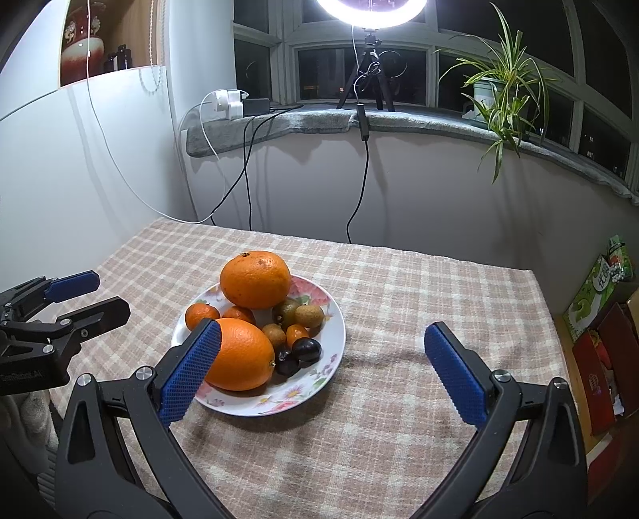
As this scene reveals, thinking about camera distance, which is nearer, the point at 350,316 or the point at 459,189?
the point at 350,316

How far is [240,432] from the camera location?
165 mm

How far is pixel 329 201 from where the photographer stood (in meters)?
0.528

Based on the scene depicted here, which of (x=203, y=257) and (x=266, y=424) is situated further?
(x=203, y=257)

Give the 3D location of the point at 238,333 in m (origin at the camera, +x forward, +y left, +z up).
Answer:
(0.184, 0.067, -0.066)

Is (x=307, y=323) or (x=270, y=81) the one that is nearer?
(x=307, y=323)

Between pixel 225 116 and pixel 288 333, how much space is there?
1.709ft

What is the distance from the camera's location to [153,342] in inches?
9.38

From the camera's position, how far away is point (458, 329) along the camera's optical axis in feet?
0.812

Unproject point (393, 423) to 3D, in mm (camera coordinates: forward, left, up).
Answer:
(169, -63, -148)

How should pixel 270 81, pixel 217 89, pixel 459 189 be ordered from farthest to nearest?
pixel 270 81
pixel 217 89
pixel 459 189

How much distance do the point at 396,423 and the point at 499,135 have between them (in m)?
0.397

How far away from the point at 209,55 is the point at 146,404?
0.852m

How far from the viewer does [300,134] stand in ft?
1.495

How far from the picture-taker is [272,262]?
238 mm

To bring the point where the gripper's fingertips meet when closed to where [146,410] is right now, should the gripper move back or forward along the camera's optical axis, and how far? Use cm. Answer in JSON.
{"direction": "back", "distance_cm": 8.4}

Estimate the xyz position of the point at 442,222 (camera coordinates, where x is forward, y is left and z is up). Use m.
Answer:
(0.476, -0.258, 0.063)

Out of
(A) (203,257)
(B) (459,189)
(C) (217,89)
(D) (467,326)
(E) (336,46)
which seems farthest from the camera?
(E) (336,46)

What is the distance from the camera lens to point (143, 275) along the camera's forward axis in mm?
346

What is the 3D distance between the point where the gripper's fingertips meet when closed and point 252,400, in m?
0.115

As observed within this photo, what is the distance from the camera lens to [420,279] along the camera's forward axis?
321mm

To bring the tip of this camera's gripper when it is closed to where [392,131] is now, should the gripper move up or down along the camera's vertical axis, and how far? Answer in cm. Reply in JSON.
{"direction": "up", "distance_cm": 25.8}

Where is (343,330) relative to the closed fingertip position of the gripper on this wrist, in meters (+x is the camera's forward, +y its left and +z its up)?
(0.094, -0.020, -0.037)

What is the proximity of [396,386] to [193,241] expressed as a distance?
41.2 cm

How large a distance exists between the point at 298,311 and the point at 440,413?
6.72 inches

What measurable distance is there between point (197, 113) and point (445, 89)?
103.2 cm

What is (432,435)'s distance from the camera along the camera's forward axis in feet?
0.501
